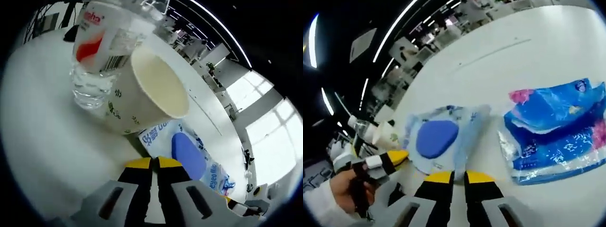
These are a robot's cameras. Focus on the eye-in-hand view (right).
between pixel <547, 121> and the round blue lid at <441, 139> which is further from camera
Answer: The round blue lid at <441, 139>.
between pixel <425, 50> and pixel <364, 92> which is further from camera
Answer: Pixel <364, 92>.
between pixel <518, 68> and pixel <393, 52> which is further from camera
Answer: Pixel <393, 52>.
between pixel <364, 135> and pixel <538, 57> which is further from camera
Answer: Pixel <364, 135>.
